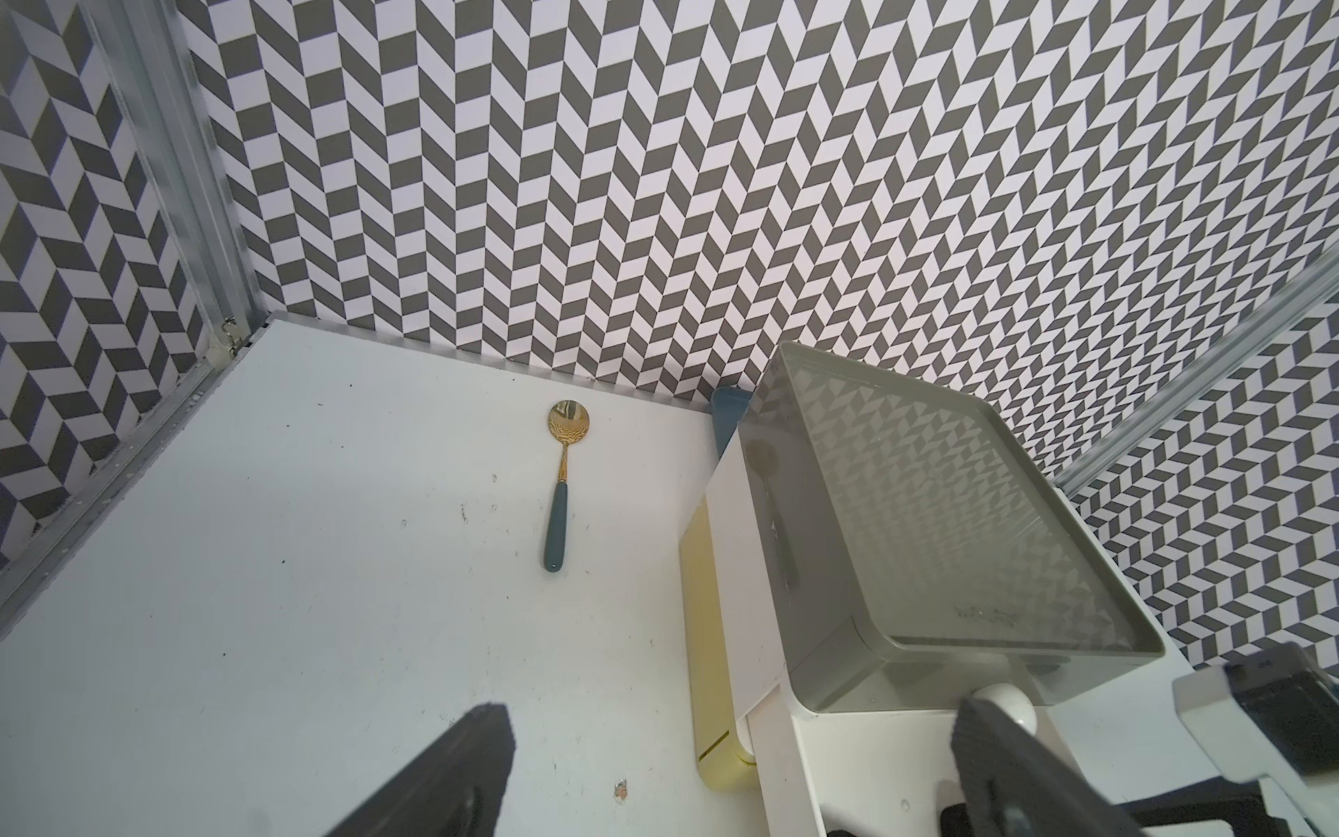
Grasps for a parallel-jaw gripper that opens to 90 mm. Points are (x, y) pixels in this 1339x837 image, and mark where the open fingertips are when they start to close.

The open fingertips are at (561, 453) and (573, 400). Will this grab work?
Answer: No

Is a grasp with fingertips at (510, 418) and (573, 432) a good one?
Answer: No

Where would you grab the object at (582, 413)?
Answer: [[536, 418], [596, 432]]

